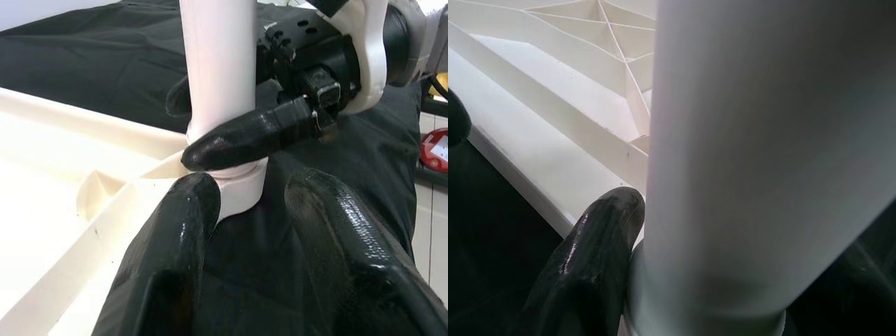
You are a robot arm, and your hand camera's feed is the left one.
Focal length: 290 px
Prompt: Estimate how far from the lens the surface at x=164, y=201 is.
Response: 7.6 centimetres

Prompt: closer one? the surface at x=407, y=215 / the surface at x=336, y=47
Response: the surface at x=336, y=47

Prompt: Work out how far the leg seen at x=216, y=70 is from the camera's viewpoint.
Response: 13.6 centimetres

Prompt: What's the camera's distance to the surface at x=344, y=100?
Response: 14.4 centimetres

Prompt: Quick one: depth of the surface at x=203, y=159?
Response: 13.9 centimetres

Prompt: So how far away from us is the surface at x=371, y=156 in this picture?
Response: 25.2 centimetres

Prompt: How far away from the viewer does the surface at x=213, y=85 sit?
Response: 14.1 centimetres

